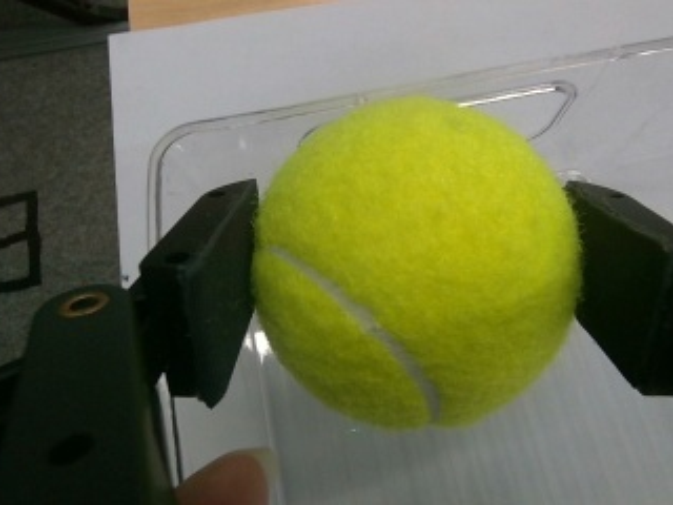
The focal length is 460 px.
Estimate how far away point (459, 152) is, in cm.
8.5
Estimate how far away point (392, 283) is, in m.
0.079
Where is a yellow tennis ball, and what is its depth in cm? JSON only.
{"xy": [417, 261], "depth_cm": 7.9}
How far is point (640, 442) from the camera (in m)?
0.164
